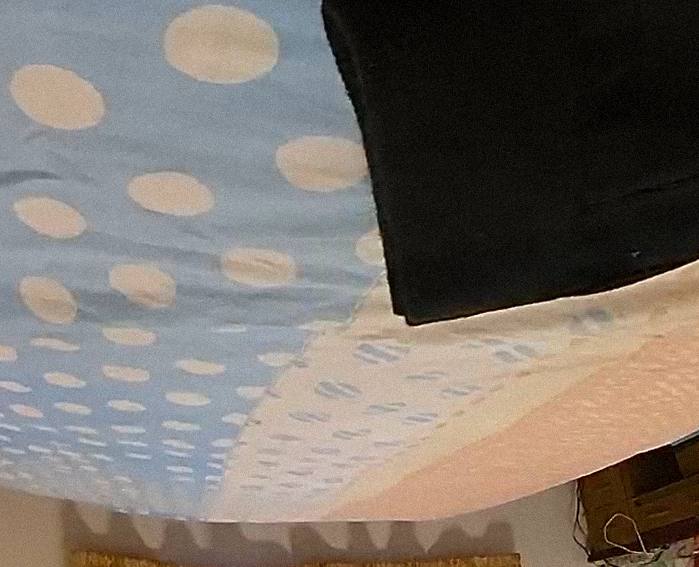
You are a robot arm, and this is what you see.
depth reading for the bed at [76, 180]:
20.2 cm
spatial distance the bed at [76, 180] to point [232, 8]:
9.7 cm
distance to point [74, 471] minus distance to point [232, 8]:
62.1 cm
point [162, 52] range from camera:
15.3 cm
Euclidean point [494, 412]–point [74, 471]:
58.2 cm
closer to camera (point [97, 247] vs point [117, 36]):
point [117, 36]
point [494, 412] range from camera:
48.2 cm
